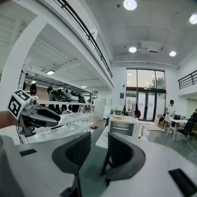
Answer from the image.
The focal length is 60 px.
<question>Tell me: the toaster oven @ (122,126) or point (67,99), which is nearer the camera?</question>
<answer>That's the toaster oven @ (122,126).</answer>
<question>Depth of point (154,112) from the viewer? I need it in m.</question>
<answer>That's 3.908m.</answer>
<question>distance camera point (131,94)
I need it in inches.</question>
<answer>It's 186.9in away.</answer>
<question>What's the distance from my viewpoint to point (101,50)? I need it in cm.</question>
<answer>Close to 327.4cm.</answer>
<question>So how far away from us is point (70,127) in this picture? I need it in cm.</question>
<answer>The depth is 175.7cm.</answer>
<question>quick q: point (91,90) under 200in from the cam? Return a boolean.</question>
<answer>true</answer>
